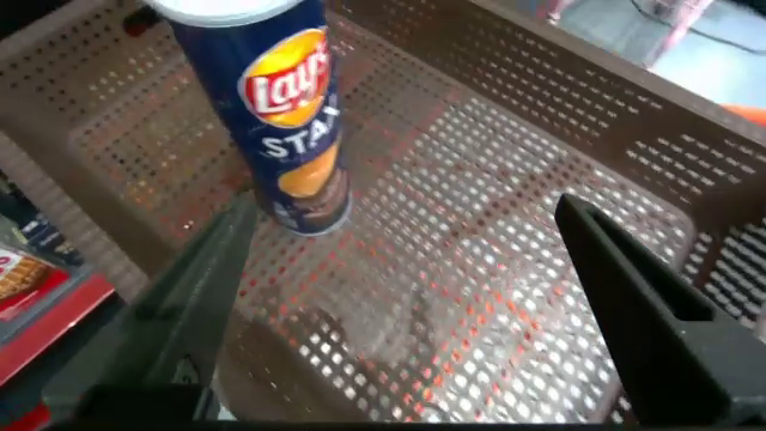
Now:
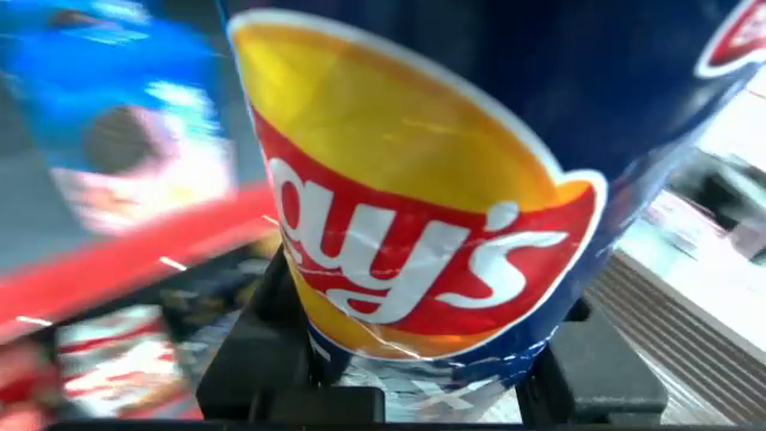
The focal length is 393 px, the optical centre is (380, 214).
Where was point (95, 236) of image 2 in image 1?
out of view
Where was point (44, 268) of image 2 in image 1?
out of view
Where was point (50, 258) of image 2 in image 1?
out of view
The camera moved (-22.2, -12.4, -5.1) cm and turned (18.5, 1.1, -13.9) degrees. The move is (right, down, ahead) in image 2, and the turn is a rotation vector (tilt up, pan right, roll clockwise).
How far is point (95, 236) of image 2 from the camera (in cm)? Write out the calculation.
Same point in image 1: out of view, so can't triangulate
Depth by eye ~ 28.9 cm
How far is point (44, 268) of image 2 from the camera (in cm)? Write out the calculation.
Same point in image 1: out of view, so can't triangulate
Depth by eye ~ 27.4 cm
